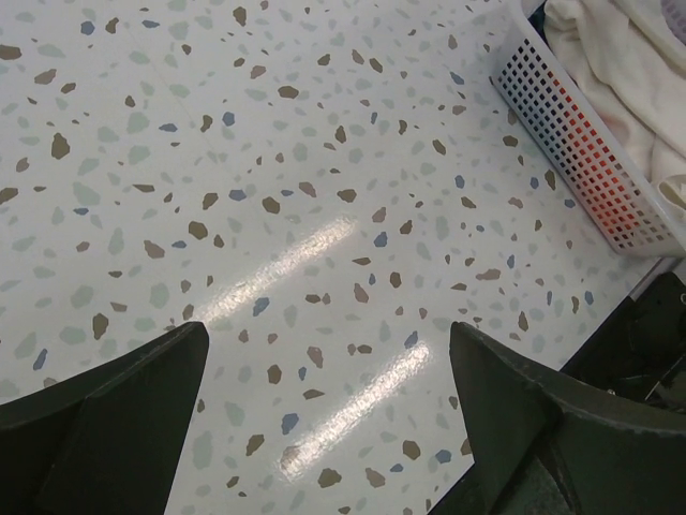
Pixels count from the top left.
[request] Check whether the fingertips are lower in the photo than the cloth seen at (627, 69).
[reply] yes
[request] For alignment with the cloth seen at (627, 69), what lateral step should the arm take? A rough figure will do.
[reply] 283 mm to the right
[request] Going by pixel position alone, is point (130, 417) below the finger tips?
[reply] yes
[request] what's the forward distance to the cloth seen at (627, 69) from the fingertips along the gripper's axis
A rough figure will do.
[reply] about 328 mm
